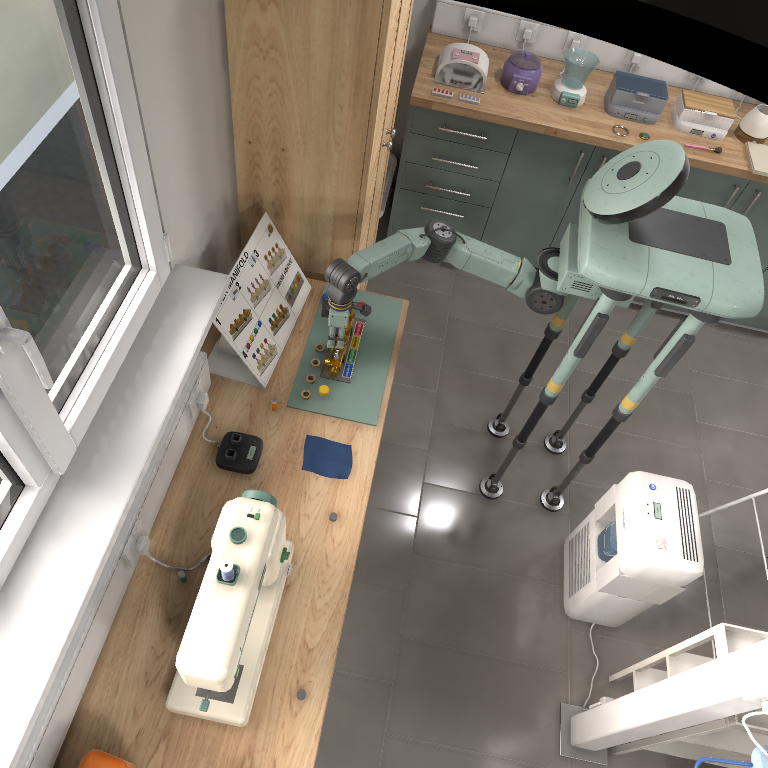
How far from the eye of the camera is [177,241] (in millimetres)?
1607

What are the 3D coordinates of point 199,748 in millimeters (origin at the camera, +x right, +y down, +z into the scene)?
(-378, 747, 1310)

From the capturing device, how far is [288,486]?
1667mm

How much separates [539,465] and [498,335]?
2.306 feet

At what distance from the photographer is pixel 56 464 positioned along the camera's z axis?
3.919ft

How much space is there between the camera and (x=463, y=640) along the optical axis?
224.4cm

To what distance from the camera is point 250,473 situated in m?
1.67

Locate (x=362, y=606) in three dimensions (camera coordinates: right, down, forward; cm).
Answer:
(-7.6, 78.8, 226.5)

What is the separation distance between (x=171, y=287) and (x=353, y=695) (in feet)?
4.68

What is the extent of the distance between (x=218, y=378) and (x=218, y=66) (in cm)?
81.9

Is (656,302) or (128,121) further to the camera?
(656,302)

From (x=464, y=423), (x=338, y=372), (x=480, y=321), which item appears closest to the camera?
(x=338, y=372)

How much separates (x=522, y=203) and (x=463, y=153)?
1.197 feet

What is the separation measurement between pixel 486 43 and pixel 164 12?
76.85 inches

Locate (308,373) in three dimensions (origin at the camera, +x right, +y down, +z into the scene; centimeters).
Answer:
(-22.1, -3.1, 187.0)

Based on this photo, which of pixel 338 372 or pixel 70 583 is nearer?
pixel 70 583

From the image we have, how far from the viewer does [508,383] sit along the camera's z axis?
9.590 ft

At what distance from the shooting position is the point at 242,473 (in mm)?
1666

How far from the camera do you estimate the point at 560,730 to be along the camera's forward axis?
2.11 meters

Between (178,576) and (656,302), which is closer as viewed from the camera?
(178,576)

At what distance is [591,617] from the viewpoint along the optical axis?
2.29 meters

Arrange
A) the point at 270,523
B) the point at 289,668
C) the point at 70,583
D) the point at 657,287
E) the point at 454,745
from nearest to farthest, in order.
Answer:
the point at 70,583 < the point at 270,523 < the point at 289,668 < the point at 657,287 < the point at 454,745

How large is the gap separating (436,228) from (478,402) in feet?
3.96
